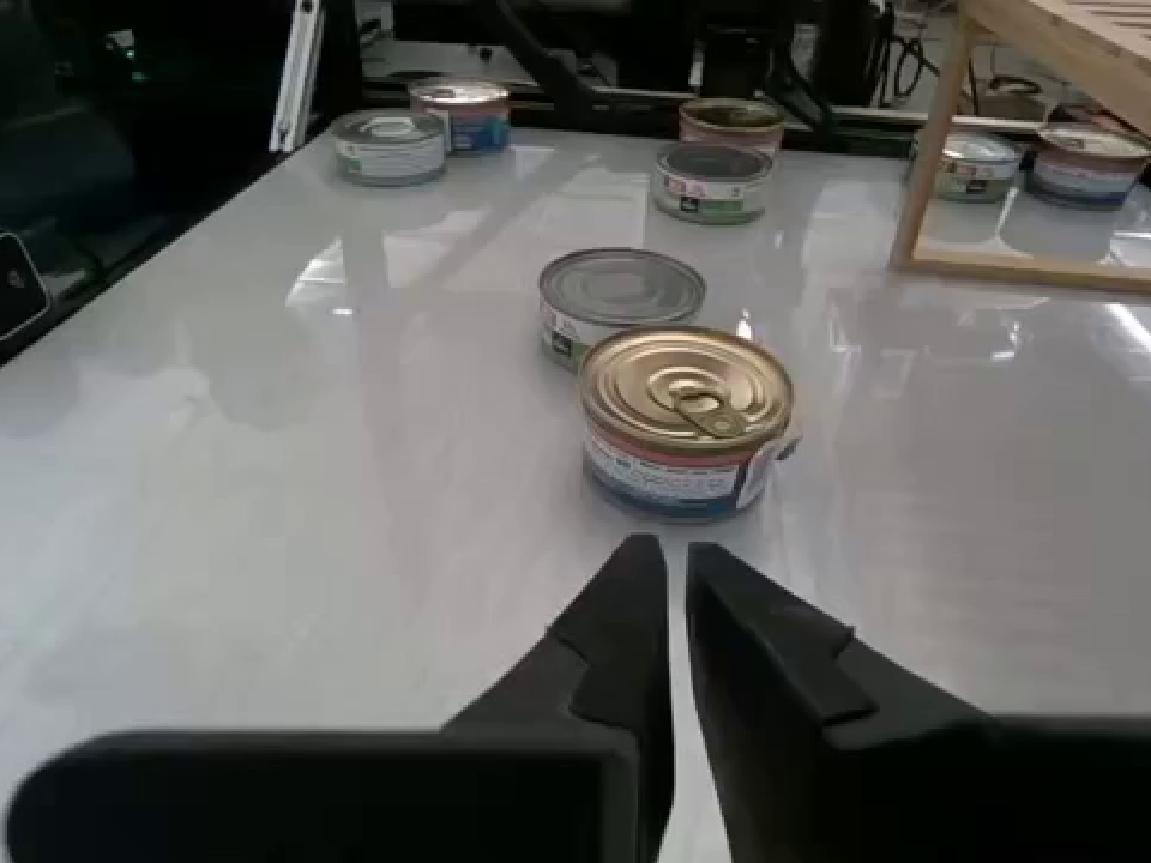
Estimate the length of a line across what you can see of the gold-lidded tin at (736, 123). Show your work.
Real span ≈ 9.0 cm
Edge pixels: (679, 113), (782, 132)
Span in pixels = √((782 - 679)² + (132 - 113)²) = 105 px
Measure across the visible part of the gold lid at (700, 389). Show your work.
Real span ≈ 8.5 cm
Edge pixels: (581, 389), (792, 389)
Span in pixels = 792 - 581 = 211 px
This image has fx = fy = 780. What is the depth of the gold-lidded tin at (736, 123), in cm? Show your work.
Depth = focal length · real span / span in pixels = 780 · 9.0 / 105 = 66.9 cm
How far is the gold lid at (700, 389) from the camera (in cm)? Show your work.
Depth = focal length · real span / span in pixels = 780 · 8.5 / 211 = 31.4 cm
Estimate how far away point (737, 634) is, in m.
0.076
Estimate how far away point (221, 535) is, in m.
0.286
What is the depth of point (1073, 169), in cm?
61.9
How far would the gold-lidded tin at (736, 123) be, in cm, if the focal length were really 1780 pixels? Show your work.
Depth = focal length · real span / span in pixels = 1780 · 9.0 / 105 = 152.6 cm
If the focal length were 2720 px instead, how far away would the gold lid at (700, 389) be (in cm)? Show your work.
Depth = focal length · real span / span in pixels = 2720 · 8.5 / 211 = 109.6 cm
